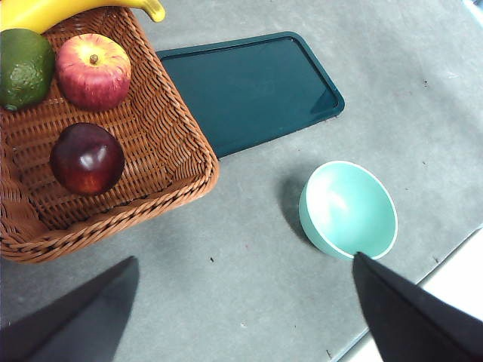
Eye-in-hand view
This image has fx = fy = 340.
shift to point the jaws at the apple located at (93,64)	147 millimetres left, then 61 millimetres up
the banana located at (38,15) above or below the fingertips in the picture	above
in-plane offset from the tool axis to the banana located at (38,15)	209 millimetres left, then 107 millimetres up
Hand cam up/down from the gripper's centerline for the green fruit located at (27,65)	up
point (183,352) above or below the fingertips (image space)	below
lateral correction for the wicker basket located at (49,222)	left
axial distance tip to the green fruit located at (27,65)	227 millimetres
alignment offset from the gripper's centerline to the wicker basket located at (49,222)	183 millimetres left, then 76 millimetres down
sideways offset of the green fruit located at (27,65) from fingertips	202 millimetres left
